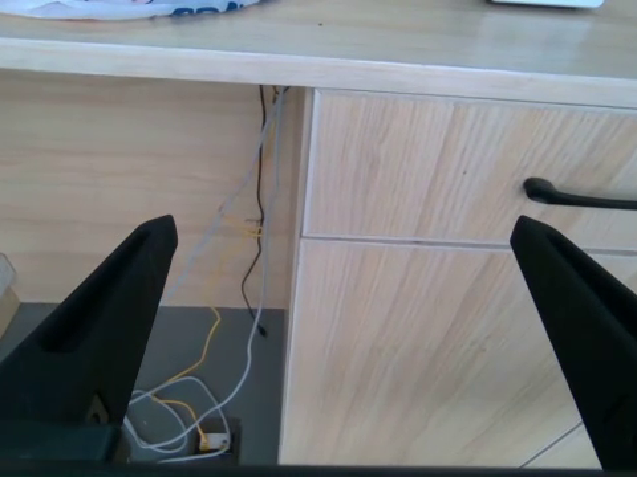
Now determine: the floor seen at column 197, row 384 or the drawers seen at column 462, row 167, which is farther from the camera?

The floor is farther.

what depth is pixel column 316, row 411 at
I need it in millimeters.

The camera is 601 mm from pixel column 316, row 411.

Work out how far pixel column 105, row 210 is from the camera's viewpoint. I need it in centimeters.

Depth: 98.8 cm.

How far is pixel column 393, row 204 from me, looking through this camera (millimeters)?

321 mm or so.

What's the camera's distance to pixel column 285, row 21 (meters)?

Maybe 0.290 m.

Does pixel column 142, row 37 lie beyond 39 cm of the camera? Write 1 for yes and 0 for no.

0

